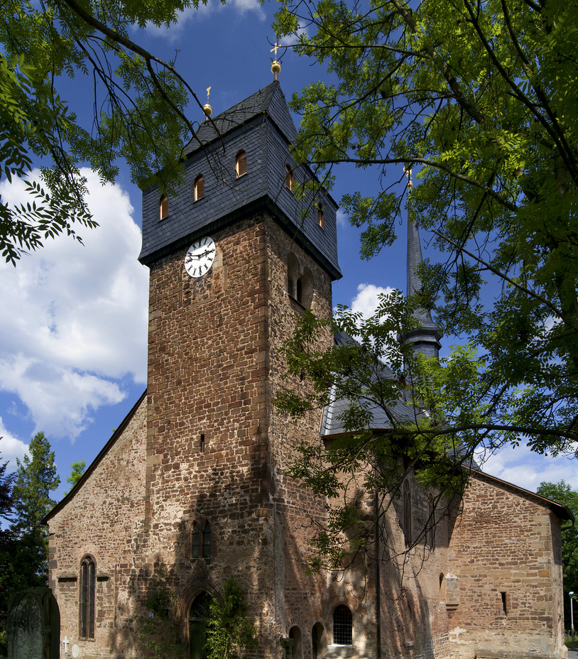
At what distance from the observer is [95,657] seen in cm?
1555

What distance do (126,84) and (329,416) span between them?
37.0 feet

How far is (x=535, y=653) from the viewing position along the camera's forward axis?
60.4 ft

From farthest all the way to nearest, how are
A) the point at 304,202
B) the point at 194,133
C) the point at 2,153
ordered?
the point at 304,202
the point at 194,133
the point at 2,153

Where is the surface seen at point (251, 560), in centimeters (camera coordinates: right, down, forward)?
(-83, 516, 1265)

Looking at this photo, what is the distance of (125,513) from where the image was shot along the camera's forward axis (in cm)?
1621

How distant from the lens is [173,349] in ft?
52.8

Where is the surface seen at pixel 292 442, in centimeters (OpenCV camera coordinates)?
(10, 287, 1451)

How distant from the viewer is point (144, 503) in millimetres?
15520

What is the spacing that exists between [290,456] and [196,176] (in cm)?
870

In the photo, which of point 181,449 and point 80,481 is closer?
point 181,449

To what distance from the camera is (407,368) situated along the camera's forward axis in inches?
398

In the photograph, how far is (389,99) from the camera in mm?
9850

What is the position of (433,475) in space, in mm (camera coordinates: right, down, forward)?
(2502, 2527, 9832)

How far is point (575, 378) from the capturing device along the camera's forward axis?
811cm

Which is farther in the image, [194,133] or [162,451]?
[162,451]

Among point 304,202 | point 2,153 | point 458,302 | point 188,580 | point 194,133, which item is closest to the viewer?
point 2,153

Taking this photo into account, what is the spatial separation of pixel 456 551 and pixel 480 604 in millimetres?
1869

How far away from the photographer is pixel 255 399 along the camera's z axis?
13.8m

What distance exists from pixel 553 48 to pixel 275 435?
1030 centimetres

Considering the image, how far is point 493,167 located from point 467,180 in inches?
18.4

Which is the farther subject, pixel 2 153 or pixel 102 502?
pixel 102 502

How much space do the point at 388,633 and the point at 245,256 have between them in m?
10.3
